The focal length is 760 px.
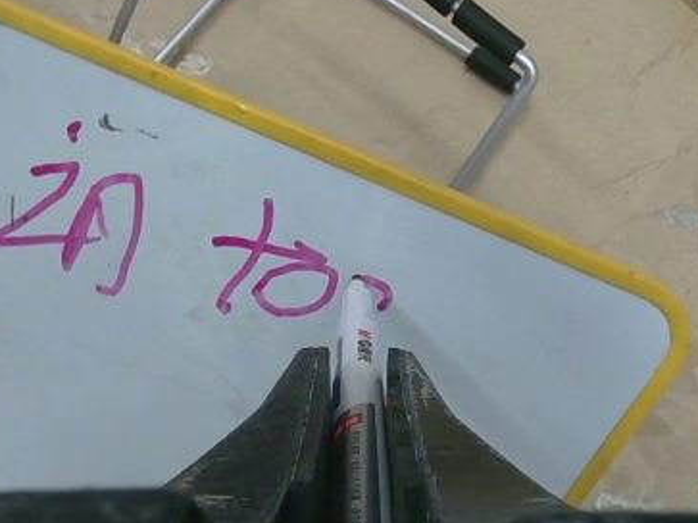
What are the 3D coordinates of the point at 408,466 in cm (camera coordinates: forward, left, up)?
(8.9, -0.7, -2.4)

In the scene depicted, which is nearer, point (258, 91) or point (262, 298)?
point (262, 298)

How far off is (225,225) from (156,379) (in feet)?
0.173

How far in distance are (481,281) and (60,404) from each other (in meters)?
0.129

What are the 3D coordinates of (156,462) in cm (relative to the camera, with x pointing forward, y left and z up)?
(22.8, 5.8, -6.1)

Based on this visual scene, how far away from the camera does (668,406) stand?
1.051ft

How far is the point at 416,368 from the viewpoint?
5.15 inches

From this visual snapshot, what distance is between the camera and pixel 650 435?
0.317 meters

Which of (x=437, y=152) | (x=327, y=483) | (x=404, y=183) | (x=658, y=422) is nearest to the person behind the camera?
(x=327, y=483)

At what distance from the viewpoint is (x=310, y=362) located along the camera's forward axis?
133mm

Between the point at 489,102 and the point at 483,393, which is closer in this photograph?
the point at 483,393

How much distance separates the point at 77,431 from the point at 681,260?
261 millimetres

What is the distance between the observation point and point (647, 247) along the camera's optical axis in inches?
13.30

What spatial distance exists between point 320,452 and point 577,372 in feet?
0.420

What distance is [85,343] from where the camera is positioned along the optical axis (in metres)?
0.218

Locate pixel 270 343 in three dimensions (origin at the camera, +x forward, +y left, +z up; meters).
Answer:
(0.212, 0.022, -0.023)

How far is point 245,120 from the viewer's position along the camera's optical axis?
0.190m

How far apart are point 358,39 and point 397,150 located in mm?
60

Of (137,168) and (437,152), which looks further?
(437,152)

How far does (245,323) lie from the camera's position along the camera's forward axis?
0.692ft

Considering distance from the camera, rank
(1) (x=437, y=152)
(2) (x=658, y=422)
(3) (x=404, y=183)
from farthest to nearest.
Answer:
(1) (x=437, y=152) > (2) (x=658, y=422) > (3) (x=404, y=183)

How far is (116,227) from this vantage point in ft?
0.670

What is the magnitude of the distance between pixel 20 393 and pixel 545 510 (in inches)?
7.61
